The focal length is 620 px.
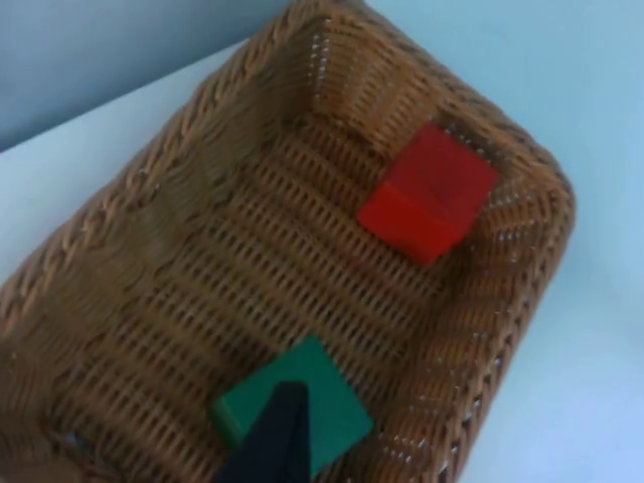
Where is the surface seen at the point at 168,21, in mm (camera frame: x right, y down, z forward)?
(-93, -137, 368)

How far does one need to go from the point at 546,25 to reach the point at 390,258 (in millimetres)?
260

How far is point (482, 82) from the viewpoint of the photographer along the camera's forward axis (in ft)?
1.457

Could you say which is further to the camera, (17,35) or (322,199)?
(322,199)

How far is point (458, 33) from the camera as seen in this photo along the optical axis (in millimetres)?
453

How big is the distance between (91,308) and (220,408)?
0.078 m

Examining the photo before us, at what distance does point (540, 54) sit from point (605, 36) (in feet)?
0.247

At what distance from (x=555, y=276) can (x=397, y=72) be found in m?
0.170

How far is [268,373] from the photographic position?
0.261m

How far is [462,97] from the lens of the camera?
1.117 feet

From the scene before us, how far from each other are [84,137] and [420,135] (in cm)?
18.0

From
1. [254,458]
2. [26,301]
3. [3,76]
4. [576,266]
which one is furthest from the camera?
[576,266]

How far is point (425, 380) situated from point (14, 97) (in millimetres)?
263

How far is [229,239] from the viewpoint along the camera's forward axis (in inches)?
12.96

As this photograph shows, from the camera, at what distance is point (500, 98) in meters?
0.444

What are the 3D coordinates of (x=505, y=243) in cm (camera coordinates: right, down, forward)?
(10.2, -0.6, 35.3)

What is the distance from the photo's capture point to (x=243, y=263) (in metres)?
0.326

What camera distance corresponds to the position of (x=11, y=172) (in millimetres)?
316

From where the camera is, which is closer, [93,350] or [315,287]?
[93,350]

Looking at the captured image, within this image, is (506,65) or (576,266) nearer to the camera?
(576,266)

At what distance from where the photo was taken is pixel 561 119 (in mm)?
456

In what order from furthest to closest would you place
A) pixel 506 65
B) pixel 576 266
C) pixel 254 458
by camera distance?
pixel 506 65 → pixel 576 266 → pixel 254 458

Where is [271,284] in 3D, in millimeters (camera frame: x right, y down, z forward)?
(-29, 17, 328)
